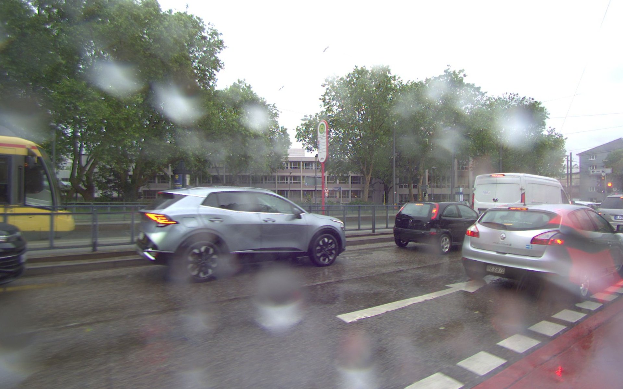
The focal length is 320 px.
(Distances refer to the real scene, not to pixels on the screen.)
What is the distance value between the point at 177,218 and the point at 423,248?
21.8 ft

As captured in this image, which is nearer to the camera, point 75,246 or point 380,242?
point 75,246

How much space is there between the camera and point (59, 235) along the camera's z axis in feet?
21.8

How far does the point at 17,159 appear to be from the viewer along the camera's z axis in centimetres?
1006

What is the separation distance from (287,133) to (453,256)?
189 feet

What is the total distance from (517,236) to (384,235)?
6326 mm

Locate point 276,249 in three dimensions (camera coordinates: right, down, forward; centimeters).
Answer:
(-75, 100, 640)

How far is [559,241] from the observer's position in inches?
184

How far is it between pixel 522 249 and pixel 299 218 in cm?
399

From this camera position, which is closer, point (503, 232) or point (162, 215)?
point (503, 232)

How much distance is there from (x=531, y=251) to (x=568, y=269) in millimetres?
483

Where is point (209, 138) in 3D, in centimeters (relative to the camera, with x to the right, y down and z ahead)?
(-1098, -592, 3358)

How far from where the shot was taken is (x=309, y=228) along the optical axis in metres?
6.83

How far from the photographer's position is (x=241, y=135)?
112 feet

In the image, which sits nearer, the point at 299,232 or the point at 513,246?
the point at 513,246

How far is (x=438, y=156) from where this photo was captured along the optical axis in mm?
45521

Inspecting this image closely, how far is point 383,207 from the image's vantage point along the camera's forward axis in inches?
479

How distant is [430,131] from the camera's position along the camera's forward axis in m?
46.5

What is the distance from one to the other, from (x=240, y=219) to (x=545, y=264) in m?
4.97

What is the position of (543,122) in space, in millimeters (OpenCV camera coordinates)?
(41336, -12870, 57596)

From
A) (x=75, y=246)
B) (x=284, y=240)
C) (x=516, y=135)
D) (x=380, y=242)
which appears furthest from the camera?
(x=516, y=135)

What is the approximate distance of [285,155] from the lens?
59330mm

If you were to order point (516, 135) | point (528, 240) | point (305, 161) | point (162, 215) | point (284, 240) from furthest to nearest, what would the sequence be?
point (305, 161)
point (516, 135)
point (284, 240)
point (162, 215)
point (528, 240)
